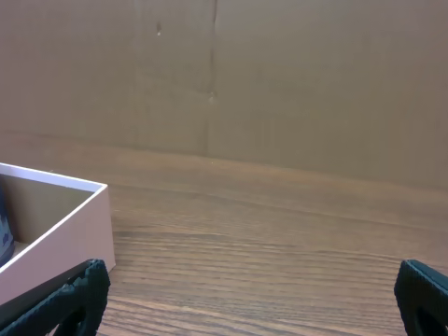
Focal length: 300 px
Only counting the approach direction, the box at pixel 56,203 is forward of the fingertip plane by 20.0 centimeters.
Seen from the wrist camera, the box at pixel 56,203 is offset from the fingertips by 20.4 centimeters to the left.
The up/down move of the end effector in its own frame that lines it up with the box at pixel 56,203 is 9.7 centimeters down.
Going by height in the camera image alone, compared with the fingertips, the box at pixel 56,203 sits higher.
